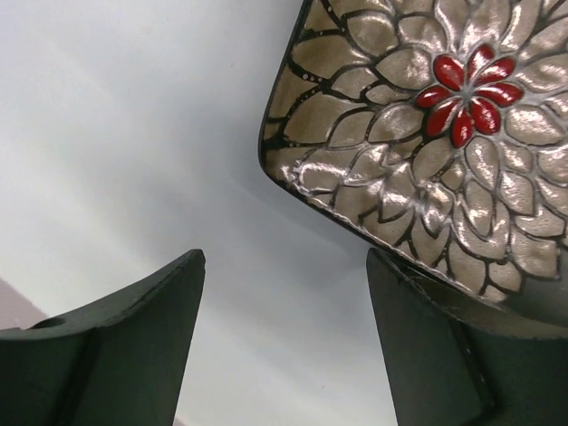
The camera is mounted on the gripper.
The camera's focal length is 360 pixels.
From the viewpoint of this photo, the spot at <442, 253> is 120 millimeters away.
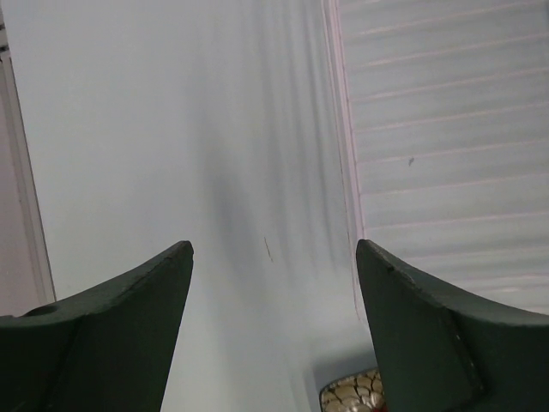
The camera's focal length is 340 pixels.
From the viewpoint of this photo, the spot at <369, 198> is 312 millimeters away.
